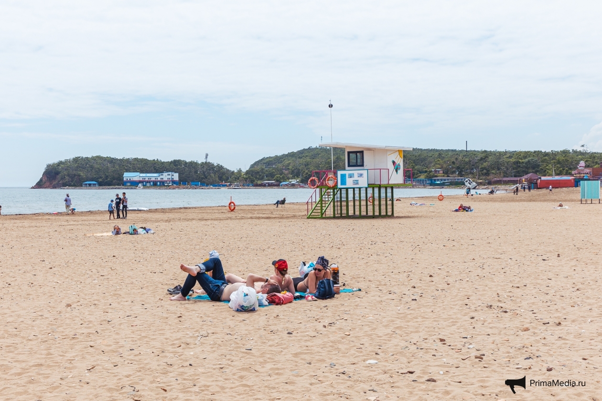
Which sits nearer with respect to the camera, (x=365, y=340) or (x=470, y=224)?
(x=365, y=340)

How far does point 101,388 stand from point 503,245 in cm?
1330

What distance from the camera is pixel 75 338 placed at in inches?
258

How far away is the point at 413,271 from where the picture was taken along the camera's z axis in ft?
36.4

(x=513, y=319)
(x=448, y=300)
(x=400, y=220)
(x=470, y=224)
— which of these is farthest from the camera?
(x=400, y=220)

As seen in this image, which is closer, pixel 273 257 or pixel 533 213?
pixel 273 257

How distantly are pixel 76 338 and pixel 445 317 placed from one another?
531cm

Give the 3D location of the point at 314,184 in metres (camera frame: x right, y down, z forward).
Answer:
(0.87, -1.03, 30.98)

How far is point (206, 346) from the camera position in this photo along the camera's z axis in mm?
6258

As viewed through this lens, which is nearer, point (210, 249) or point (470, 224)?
point (210, 249)

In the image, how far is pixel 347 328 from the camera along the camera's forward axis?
23.0ft

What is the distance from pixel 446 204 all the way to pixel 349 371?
162 feet

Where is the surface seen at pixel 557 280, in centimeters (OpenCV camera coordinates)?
(514, 160, 968)

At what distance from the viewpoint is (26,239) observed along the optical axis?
19797mm

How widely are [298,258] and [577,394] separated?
9.18m

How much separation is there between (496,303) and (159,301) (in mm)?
5858

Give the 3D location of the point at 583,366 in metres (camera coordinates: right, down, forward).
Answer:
(3.03, 1.79, 5.20)

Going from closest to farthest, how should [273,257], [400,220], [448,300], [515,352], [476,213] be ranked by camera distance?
[515,352] → [448,300] → [273,257] → [400,220] → [476,213]

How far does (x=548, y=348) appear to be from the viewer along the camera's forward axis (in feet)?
19.2

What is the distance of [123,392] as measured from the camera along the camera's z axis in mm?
4824

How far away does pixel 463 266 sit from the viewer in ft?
38.3

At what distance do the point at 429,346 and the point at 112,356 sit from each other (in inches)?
154

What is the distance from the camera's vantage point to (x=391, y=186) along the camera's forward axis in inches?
1179
